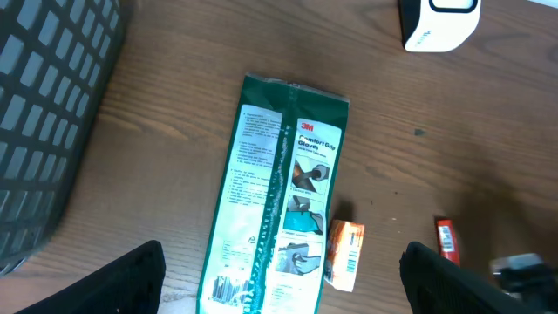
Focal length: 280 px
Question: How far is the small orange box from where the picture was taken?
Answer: 12.7 inches.

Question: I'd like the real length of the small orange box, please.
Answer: 2.9 inches.

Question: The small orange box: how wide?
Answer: 1.4 inches.

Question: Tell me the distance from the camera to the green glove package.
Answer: 12.2 inches.

